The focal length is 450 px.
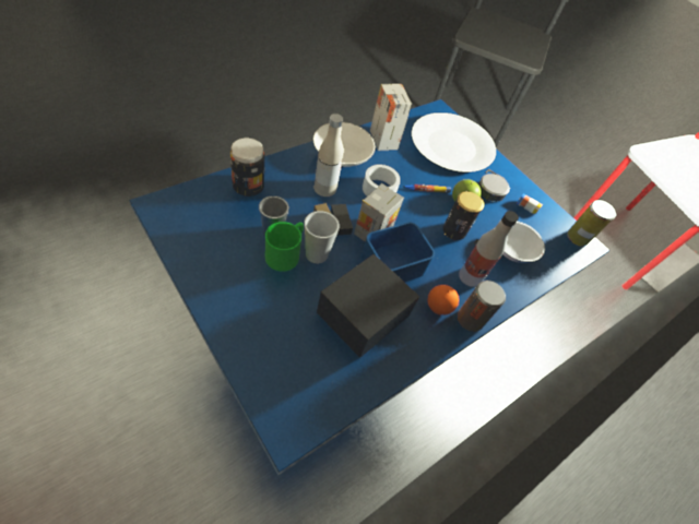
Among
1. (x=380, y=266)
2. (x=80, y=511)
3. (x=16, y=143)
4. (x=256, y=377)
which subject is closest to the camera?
(x=256, y=377)

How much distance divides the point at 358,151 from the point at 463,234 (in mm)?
400

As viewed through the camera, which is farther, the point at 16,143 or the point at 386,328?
the point at 16,143

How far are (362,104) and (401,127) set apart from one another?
1282 millimetres

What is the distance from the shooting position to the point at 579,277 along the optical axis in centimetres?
201.1

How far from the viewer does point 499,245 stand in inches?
39.14

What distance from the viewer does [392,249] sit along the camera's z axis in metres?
1.14

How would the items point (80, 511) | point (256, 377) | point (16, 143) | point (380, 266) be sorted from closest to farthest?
point (256, 377) < point (380, 266) < point (80, 511) < point (16, 143)

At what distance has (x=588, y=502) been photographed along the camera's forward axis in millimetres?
1463

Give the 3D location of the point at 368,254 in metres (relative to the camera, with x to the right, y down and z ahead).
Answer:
(0.045, -0.017, 1.067)

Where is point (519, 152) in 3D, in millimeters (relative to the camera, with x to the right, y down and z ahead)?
(921, -595, 2464)

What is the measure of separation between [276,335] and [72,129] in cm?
171.0

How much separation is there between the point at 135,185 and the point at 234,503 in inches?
51.93

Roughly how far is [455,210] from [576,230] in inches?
14.52

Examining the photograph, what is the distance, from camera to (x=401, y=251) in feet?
3.75

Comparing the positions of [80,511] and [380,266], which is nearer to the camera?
[380,266]

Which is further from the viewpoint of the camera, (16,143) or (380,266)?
(16,143)

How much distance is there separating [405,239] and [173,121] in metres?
1.55

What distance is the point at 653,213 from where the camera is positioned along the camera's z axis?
2347 millimetres

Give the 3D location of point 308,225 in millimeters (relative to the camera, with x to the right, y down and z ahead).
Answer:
(-93, -84, 1037)

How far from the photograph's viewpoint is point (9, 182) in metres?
1.82

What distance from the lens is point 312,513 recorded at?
132.2cm

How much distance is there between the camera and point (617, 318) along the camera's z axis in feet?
6.28
